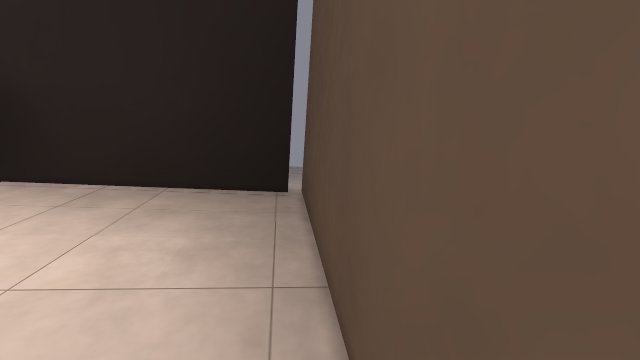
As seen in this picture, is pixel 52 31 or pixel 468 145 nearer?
pixel 468 145

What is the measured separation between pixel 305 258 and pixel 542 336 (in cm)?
76.8

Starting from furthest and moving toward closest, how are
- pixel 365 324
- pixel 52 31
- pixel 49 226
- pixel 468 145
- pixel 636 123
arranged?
pixel 52 31
pixel 49 226
pixel 365 324
pixel 468 145
pixel 636 123

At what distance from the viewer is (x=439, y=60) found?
10.37 inches

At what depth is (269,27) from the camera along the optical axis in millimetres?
1449

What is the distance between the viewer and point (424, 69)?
29.0cm

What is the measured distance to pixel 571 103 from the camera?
0.466ft

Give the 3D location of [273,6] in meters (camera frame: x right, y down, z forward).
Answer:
(-0.230, -0.857, 1.431)

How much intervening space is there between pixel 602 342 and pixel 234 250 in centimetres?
88.3

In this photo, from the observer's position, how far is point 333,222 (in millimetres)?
714

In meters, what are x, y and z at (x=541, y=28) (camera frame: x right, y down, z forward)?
(0.123, -0.084, 0.160)

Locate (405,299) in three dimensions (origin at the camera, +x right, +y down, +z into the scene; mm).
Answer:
(91, 128, 310)

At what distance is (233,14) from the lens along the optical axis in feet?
4.64

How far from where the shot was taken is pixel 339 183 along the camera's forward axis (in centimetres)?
66.5

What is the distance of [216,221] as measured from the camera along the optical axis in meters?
1.13

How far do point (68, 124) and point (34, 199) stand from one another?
1.341ft

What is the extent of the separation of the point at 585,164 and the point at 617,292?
5.6cm

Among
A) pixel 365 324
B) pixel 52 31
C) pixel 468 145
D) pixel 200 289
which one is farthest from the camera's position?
pixel 52 31

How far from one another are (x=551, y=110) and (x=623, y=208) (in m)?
0.06

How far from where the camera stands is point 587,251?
0.13 metres

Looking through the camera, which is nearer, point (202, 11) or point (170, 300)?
point (170, 300)

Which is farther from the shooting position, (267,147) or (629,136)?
(267,147)

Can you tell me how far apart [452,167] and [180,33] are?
5.148 ft
